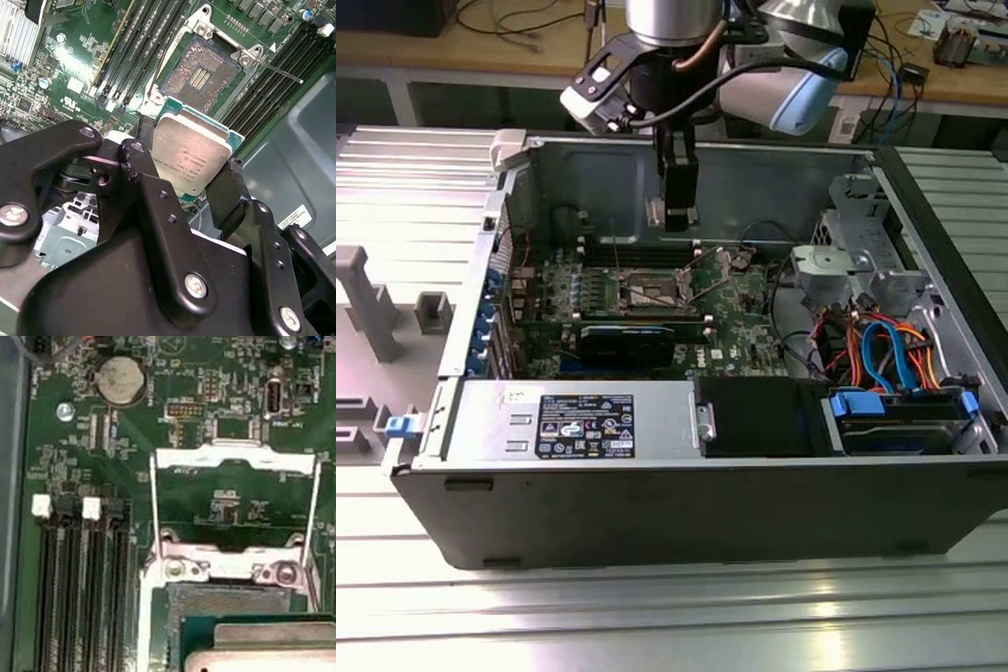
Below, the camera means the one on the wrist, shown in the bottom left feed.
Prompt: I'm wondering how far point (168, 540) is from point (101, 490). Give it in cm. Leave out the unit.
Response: 3.6

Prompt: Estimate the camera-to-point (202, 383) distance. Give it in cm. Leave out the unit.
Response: 28.3

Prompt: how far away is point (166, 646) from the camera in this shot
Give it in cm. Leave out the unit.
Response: 28.5

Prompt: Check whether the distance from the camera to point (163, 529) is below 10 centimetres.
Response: No.

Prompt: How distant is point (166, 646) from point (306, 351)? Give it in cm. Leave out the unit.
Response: 13.9

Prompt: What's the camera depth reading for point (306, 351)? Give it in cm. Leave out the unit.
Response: 27.7

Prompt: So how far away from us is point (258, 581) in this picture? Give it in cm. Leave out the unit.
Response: 27.7

